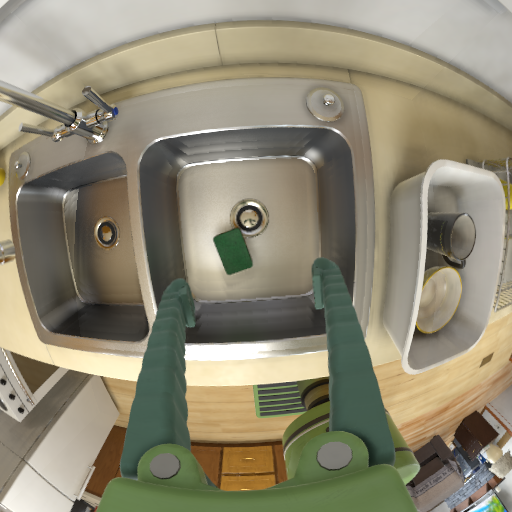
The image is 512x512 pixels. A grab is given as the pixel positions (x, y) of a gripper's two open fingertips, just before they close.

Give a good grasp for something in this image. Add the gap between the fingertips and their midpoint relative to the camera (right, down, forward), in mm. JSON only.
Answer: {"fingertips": [[85, 106], [111, 128]], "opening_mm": 87, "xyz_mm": [-257, -226, 265]}

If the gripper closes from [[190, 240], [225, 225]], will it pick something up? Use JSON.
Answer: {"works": false, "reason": "slips"}

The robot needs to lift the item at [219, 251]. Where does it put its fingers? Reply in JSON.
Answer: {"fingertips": [[216, 256], [251, 243]]}

